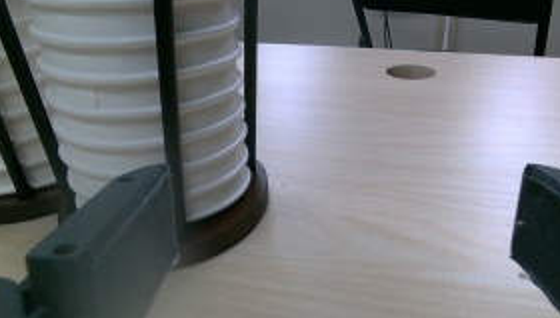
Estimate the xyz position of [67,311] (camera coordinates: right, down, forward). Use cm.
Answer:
(-3.2, 2.3, 6.6)

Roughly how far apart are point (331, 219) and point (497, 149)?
0.439 ft

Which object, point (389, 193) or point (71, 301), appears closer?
point (71, 301)

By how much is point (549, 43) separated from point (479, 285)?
58.41 inches

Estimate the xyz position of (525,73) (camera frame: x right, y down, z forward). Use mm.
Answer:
(241, -85, 412)

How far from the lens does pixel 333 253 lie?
20.1cm

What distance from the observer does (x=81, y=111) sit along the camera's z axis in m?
0.17

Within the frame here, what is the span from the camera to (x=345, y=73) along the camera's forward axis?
1.436 feet

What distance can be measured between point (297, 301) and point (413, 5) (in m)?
0.94

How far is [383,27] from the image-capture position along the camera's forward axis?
1479 millimetres

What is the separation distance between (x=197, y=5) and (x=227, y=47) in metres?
0.03

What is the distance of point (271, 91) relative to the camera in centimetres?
40.1

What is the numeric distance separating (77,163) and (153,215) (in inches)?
4.75

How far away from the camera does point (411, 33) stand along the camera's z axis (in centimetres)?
146.1

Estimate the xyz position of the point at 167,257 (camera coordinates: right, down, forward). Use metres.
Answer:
(-0.025, 0.022, 0.097)

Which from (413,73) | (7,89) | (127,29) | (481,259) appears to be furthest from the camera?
(413,73)

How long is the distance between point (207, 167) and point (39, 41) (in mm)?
81

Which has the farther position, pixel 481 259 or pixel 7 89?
pixel 7 89

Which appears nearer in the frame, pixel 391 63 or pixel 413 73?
pixel 413 73

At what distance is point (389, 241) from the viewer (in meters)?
0.21

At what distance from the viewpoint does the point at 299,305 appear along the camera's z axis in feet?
0.57

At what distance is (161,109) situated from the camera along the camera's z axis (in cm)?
16.9

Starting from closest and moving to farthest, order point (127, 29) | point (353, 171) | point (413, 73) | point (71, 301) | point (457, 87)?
1. point (71, 301)
2. point (127, 29)
3. point (353, 171)
4. point (457, 87)
5. point (413, 73)
